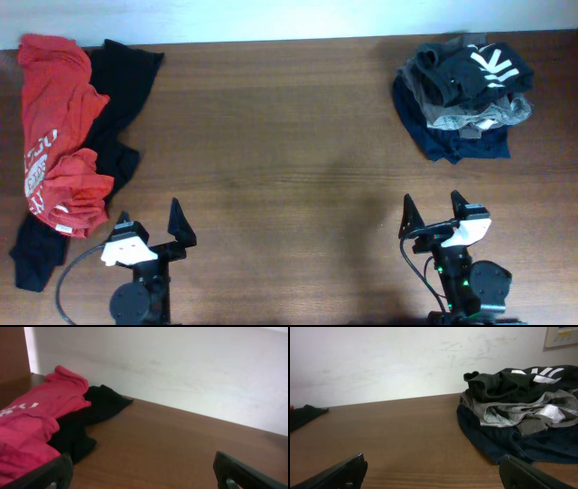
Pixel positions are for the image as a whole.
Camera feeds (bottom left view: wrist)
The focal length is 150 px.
- How far left or right of the fingertips is the black garment at pixel <90, 412>? A rough figure will do.
- left: 17cm
- how much to nudge the hand left or right for the red shirt at pixel <40, 408>
A rough figure will do.
- left: 27cm
- From where this photo was taken, how far away is the red shirt at pixel <40, 408>? A rough figure will do.
- 37cm
- How much does the wrist need to advance for the fingertips to be even with the black garment at pixel <90, 412>? A rough figure will do.
- 33cm
